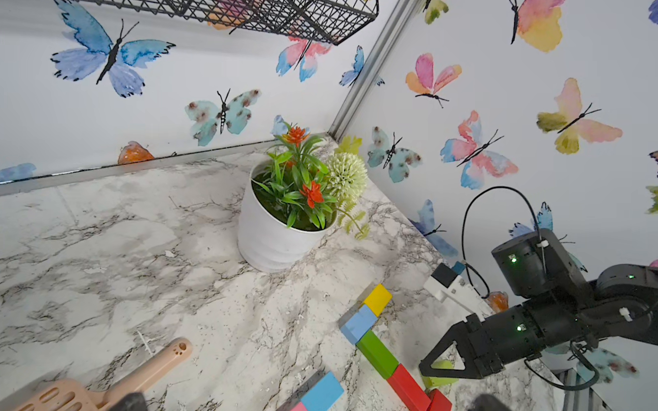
Please report the distance between the lens and the point at x=393, y=296. In centimetres, please. A rough figure will do. It's about 58 cm away.
Give me the difference in range between the point at x=314, y=254 and the point at x=199, y=363, the first being farther. In centimetres, please. A rough figure will do. 20 cm more distance.
Calculate the distance from the point at x=477, y=345 to the point at x=393, y=296. In centimetres, please. A rough figure will do. About 19 cm.
Ranking the point at x=477, y=345 and the point at x=467, y=248 by distance from the camera, which comes out farther? The point at x=467, y=248 is farther.
What's the depth to the point at x=155, y=163? In centimetres, please. A rough figure will do. Depth: 52 cm.
Between the point at x=155, y=163 and the point at x=314, y=254, how far is it? In centimetres, please. A rough figure will do. I'd say 30 cm.
